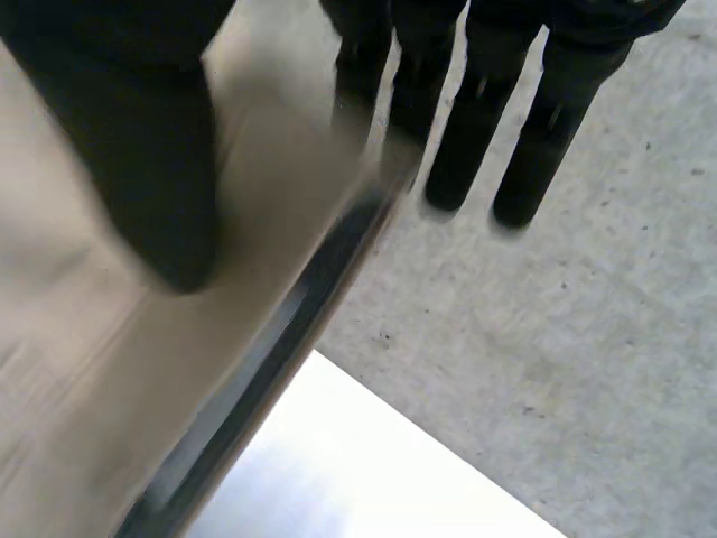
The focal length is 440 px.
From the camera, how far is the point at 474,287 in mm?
570

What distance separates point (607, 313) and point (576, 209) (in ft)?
0.427

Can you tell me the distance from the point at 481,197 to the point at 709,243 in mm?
255

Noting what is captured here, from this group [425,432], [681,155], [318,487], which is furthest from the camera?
[425,432]

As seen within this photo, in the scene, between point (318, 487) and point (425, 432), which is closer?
point (318, 487)

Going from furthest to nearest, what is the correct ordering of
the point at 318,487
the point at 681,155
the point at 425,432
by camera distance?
the point at 425,432 → the point at 681,155 → the point at 318,487

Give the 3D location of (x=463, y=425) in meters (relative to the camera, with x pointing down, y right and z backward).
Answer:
(0.213, 0.145, -0.587)

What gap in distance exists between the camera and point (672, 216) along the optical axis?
498 mm

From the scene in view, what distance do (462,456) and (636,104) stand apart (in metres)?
0.484

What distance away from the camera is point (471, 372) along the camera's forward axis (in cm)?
57.9

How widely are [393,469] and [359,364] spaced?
17.1 centimetres

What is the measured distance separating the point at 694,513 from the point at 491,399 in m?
0.255

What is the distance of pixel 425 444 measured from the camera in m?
0.568

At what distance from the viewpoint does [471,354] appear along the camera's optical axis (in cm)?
57.7

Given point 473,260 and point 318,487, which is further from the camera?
point 473,260

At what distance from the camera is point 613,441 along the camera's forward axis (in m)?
0.532

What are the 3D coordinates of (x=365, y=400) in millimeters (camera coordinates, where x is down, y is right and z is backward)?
(180, 15, -586)

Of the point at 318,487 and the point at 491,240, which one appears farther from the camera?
the point at 491,240

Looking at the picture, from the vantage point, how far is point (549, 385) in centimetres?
55.1

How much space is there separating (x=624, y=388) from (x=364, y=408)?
0.316 m

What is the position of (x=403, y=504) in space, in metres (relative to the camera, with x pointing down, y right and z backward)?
(0.236, 0.048, -0.432)

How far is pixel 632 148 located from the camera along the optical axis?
50.5 cm

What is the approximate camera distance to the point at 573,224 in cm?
52.9
